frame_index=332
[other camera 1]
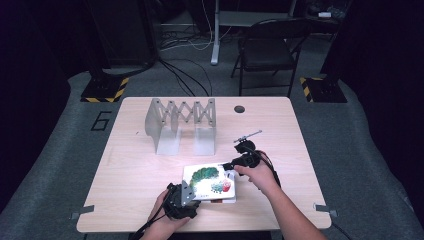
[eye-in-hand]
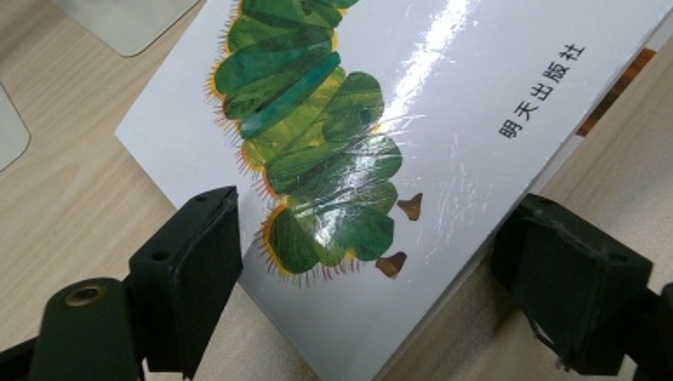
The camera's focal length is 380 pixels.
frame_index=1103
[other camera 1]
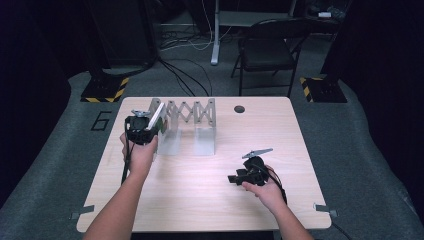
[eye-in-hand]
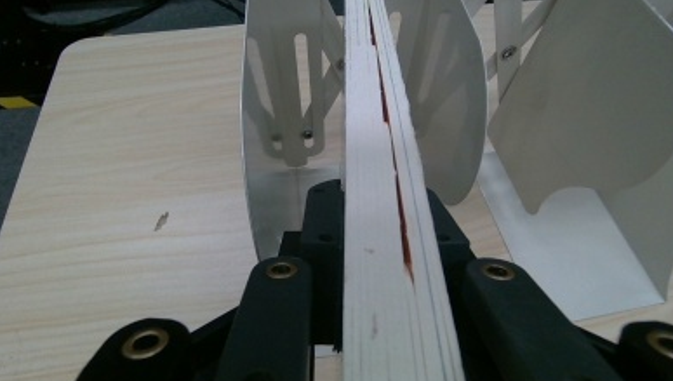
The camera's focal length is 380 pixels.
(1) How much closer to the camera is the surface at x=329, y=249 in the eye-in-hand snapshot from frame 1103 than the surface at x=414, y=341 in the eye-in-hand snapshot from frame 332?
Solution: 2.1 centimeters.
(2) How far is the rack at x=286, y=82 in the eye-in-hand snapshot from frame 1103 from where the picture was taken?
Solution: Roughly 21.7 centimeters.
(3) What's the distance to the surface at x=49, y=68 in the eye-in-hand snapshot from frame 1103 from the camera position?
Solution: Roughly 117.8 centimeters.
